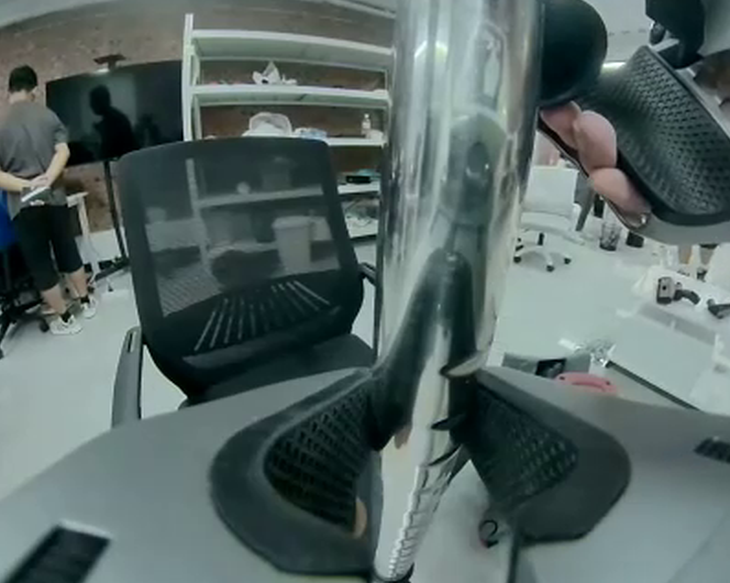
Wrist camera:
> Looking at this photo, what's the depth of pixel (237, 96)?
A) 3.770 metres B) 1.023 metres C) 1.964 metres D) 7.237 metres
C) 1.964 metres
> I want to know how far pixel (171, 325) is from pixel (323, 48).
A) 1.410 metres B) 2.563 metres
B) 2.563 metres
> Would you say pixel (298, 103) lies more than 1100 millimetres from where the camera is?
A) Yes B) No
A) Yes
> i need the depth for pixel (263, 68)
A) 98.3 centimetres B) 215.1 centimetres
B) 215.1 centimetres
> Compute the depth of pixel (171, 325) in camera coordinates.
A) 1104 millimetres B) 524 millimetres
B) 524 millimetres
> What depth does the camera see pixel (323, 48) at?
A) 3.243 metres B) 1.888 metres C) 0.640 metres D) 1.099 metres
B) 1.888 metres
